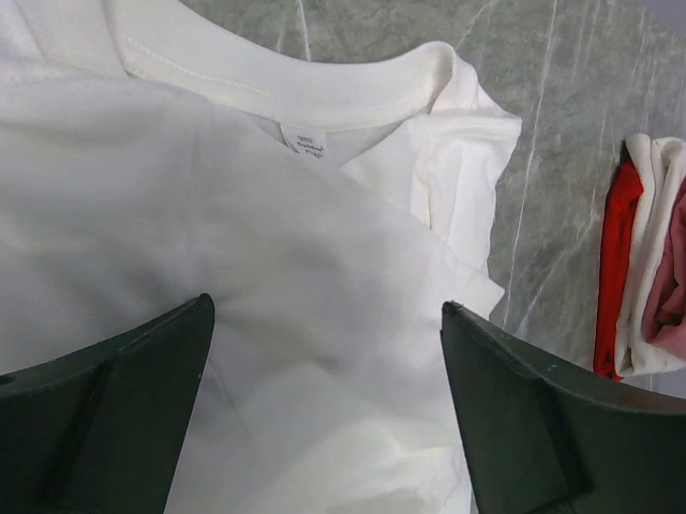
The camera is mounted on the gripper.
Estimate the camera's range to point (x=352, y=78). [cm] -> 18.3 cm, roughly.
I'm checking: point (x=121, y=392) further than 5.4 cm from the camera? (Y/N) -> Y
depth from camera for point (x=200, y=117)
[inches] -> Maybe 5.7 in.
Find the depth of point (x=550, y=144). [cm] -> The camera is 30.7 cm from point (x=550, y=144).
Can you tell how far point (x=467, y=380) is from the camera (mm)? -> Somewhere near 116 mm.
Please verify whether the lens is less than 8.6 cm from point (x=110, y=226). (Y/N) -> N
